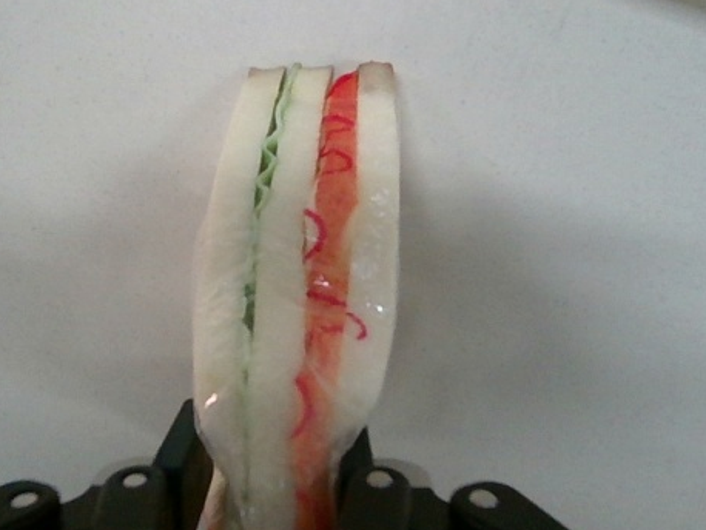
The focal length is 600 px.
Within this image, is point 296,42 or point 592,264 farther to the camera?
point 592,264

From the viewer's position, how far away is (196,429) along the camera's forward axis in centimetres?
14.0

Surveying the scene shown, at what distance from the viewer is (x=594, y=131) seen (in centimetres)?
19.6

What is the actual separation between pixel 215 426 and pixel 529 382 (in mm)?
135

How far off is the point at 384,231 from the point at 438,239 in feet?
0.220

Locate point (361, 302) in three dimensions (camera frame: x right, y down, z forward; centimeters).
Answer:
(0.2, 0.8, 13.6)

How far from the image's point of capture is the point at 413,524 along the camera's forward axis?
0.112m

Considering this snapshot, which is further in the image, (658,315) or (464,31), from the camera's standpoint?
(658,315)

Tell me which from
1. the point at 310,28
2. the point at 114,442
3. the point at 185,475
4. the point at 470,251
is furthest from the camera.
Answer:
the point at 114,442

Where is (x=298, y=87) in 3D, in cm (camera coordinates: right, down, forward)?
(-1.6, -5.3, 17.3)

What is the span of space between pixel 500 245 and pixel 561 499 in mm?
109

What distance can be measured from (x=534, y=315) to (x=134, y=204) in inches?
5.69

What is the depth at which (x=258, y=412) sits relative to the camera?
0.418 ft

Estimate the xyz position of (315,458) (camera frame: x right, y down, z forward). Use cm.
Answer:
(-0.8, 4.1, 12.8)

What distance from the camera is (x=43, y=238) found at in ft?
0.668

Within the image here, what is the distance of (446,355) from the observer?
22.0 cm

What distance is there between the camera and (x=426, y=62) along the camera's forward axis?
0.188 meters

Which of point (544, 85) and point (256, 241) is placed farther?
point (544, 85)

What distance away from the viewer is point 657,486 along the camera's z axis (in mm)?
240

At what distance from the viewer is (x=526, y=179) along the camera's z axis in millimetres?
200

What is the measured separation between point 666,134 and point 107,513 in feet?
0.630

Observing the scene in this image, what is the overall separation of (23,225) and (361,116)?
127 millimetres

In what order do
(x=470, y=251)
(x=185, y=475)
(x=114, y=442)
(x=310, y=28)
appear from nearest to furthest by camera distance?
(x=185, y=475) → (x=310, y=28) → (x=470, y=251) → (x=114, y=442)
